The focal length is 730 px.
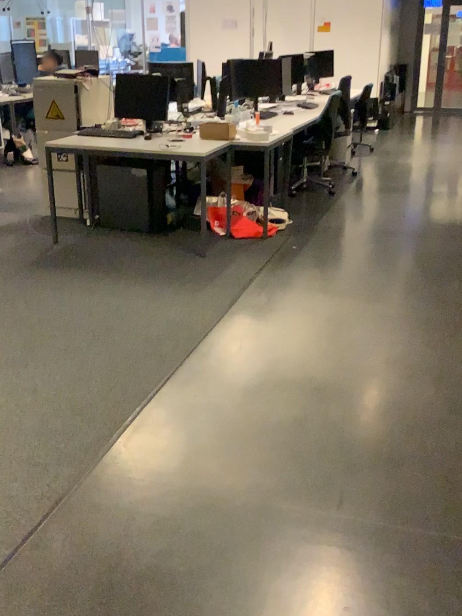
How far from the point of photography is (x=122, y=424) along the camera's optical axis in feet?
9.61

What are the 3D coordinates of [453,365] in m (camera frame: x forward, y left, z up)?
(3.43, -1.04, -0.27)

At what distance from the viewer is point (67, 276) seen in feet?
15.3

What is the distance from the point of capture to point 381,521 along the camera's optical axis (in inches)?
93.1

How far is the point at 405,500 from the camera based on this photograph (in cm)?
246

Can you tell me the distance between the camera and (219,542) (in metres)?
2.28

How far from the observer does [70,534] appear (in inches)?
90.6

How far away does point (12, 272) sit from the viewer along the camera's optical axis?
15.5ft

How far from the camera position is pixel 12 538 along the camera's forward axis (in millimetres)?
2282

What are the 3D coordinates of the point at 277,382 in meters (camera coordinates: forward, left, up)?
(3.28, -0.21, -0.33)

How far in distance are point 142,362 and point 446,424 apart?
1397 mm

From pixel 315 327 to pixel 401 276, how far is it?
3.49 feet

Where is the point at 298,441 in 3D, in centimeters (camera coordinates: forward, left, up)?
(282, -26, -51)

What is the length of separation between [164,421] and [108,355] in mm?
692

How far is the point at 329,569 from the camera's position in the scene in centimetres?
215

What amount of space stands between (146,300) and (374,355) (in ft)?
4.59
